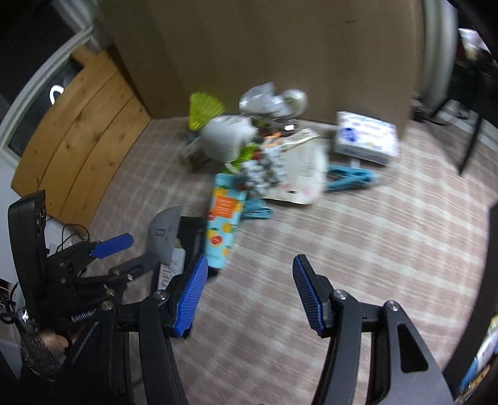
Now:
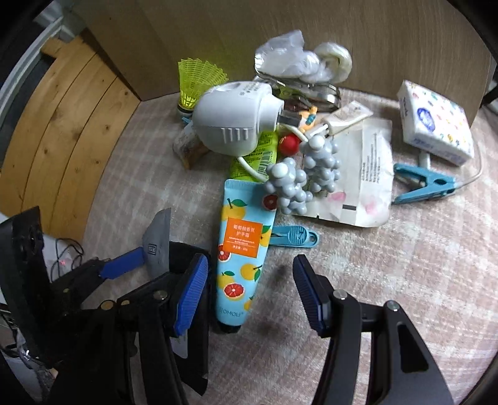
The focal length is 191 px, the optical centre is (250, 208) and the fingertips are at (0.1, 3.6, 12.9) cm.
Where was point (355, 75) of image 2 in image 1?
[311, 109]
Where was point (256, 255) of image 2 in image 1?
[232, 217]
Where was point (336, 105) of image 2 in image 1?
[294, 130]
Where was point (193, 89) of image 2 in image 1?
[198, 116]
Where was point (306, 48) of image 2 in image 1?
[275, 93]
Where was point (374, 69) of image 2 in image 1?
[325, 104]
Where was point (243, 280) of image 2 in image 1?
[223, 232]
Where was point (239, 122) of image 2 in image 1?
[228, 142]
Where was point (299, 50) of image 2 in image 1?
[270, 96]
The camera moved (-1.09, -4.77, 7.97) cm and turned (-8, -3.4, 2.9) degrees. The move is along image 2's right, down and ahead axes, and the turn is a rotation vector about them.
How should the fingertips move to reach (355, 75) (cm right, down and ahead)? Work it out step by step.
Same point in image 1: (311, 109)
Lens distortion: too large to triangulate
Depth ≈ 12.9 cm
Right of the camera ≈ 10.1 cm
Down from the camera ≈ -12.8 cm
From the fingertips = (right, down, depth) − fingertips = (10.1, -12.8, 12.9) − (0.1, 3.6, 12.9) = (10.0, -16.4, 0.0) cm
Would the fingertips close on that exact spot? no
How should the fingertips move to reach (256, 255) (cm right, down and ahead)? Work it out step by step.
Same point in image 1: (232, 217)
Lens distortion: small
With the camera's turn undone = (232, 217) rotated by (8, 3.4, -2.9) degrees = (243, 191)
Disparity in y = 191 − 255 = -64 px
Pixels from centre = 191 − 208 = -17 px
Depth = (focal length × move down − pixels from centre × move ahead) ÷ disparity = (191 × (-4.77) − (-17) × 7.97) ÷ (-64) = (-911.07 − (-135.49)) ÷ (-64) = -775.58 ÷ (-64) = 12.1 cm
Right of the camera = (x − centre x) × depth ÷ focal length = (256 − 250) × 12.1 ÷ 191 = 0.4 cm
Down from the camera = (y − centre y) × depth ÷ focal length = (255 − 208) × 12.1 ÷ 191 = 3.0 cm
From the fingertips = (right, down, depth) − fingertips = (0.4, 3.0, 12.1) − (0.1, 3.6, 12.9) = (0.3, -0.6, -0.8) cm
Would the fingertips close on that exact spot? yes
